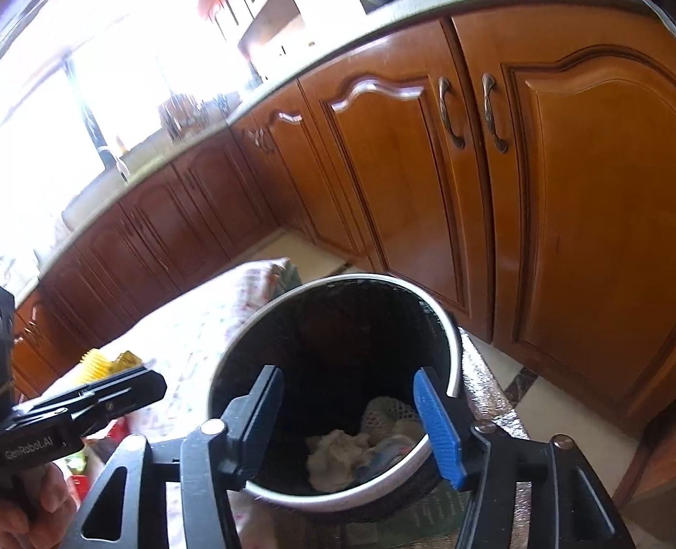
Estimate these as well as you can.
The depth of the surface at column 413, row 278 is 0.780 metres.
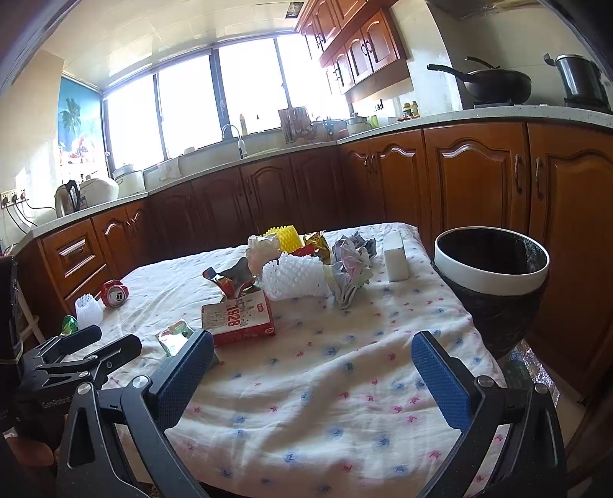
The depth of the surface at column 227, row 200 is 1.517 metres.
